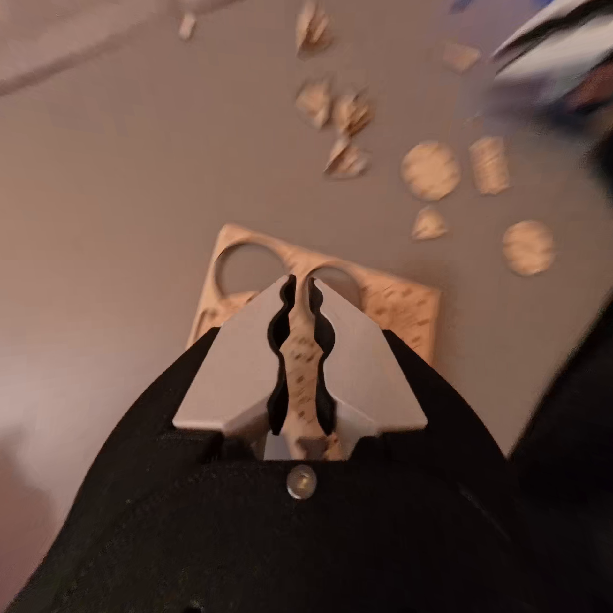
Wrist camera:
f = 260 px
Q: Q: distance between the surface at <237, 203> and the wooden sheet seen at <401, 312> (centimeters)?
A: Around 15.4 centimeters.
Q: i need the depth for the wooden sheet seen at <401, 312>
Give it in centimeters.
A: That's 21.0 centimeters.
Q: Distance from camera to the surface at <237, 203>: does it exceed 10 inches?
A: no
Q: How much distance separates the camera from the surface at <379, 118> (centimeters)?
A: 23.5 centimeters from the camera.
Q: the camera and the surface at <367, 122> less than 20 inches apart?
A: yes
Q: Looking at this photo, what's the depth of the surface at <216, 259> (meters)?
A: Around 0.183 meters.
